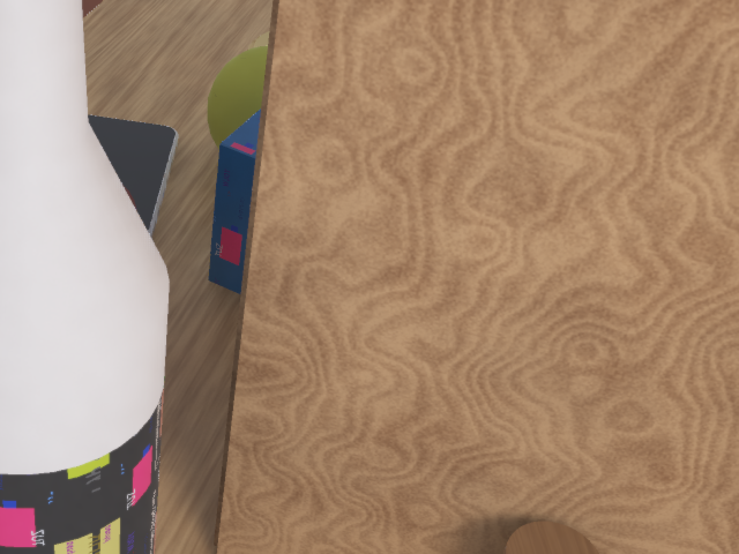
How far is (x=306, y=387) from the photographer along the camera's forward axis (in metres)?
0.394

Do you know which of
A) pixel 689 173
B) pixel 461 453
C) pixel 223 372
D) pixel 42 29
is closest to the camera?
pixel 42 29

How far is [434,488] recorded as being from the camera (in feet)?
1.360

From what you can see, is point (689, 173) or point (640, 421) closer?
point (689, 173)

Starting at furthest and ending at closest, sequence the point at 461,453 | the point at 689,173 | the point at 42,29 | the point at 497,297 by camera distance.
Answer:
the point at 461,453 > the point at 497,297 > the point at 689,173 > the point at 42,29

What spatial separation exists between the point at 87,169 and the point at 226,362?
290 millimetres

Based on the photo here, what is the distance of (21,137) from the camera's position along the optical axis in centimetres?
26.0

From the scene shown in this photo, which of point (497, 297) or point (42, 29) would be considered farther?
point (497, 297)

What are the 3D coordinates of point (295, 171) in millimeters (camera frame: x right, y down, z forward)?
(-23, -32, 339)

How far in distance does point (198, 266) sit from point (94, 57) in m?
0.227

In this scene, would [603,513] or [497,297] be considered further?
[603,513]

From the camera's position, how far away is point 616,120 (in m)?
0.309

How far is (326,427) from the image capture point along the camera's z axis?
405 millimetres

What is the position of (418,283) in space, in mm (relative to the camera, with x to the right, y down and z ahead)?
(16, 2, 356)

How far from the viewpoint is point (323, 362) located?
385mm

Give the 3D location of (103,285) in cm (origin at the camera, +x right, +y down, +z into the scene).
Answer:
(-6.8, 0.2, 28.4)

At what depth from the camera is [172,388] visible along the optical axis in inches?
21.21

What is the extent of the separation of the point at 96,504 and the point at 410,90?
149mm

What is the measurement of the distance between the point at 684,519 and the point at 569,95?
17.6 cm

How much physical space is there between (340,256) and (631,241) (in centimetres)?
9.0

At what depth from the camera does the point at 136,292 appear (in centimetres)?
29.5

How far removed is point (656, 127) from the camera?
308 mm

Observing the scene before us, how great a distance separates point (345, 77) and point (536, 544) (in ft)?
0.611
